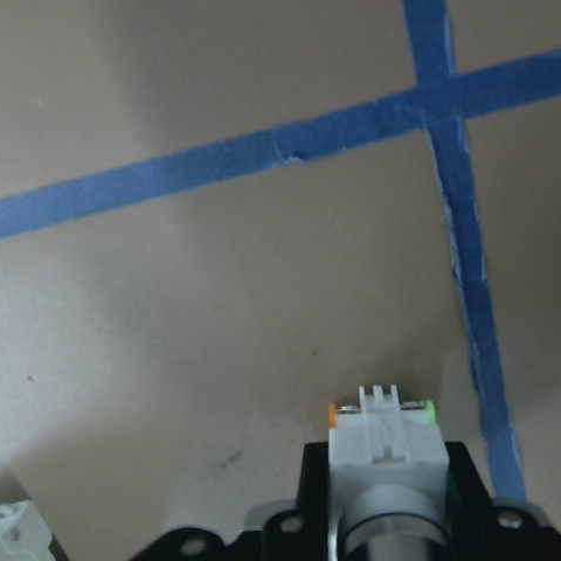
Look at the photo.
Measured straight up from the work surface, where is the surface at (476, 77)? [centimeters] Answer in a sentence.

It's 0.0 cm up.

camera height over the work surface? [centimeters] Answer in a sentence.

The camera is at 14.5 cm.

